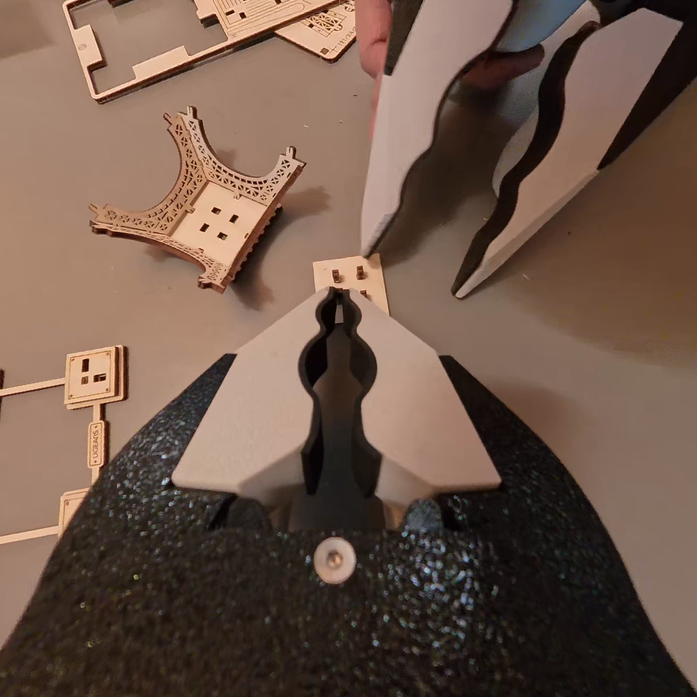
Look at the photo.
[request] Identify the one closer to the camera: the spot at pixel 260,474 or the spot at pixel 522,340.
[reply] the spot at pixel 260,474
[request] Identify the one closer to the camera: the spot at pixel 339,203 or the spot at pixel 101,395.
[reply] the spot at pixel 101,395
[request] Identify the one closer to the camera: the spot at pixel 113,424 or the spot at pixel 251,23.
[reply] the spot at pixel 113,424
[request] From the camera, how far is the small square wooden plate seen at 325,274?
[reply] 16 cm
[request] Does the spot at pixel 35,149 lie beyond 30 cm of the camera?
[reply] no
